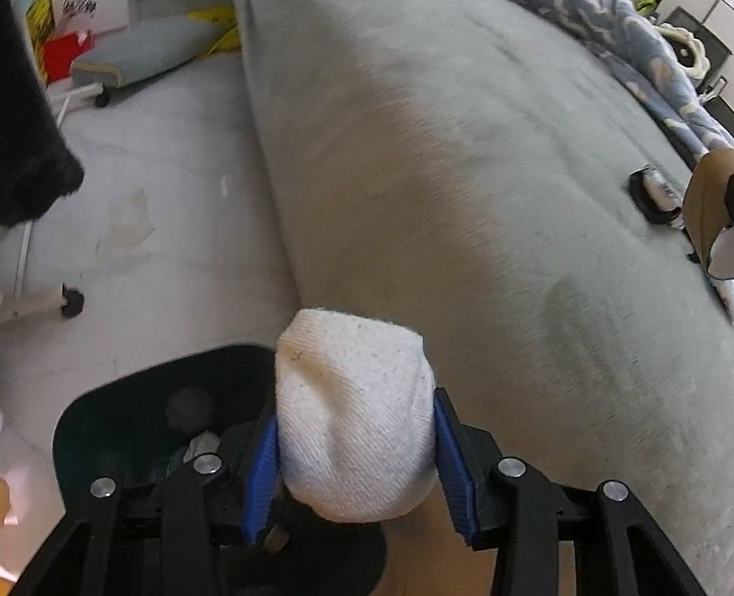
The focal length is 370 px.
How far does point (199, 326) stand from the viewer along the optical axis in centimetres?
53.8

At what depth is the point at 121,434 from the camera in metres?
0.285

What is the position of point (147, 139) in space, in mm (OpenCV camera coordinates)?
(-510, -373, 691)

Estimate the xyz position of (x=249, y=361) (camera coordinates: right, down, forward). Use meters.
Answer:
(-0.093, 0.051, 0.281)

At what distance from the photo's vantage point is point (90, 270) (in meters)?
0.523

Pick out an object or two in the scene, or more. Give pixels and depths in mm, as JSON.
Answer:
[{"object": "bed", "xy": [480, 175], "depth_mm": 217}, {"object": "white sock", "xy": [351, 413], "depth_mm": 97}, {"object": "dark bin", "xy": [85, 444], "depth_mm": 219}]

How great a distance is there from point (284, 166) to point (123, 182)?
0.421 m

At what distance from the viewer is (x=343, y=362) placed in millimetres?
103

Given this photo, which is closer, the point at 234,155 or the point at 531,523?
the point at 531,523

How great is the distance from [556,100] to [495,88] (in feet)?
0.271

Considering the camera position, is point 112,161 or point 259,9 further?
point 112,161

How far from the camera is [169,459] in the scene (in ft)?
1.383

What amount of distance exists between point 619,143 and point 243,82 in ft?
3.111

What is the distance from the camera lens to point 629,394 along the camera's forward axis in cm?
15.2

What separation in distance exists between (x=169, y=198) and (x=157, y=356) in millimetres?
327

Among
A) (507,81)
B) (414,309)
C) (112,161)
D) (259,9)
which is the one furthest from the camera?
(112,161)

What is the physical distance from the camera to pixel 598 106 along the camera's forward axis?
33.2cm

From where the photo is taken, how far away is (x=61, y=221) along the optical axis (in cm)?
54.3
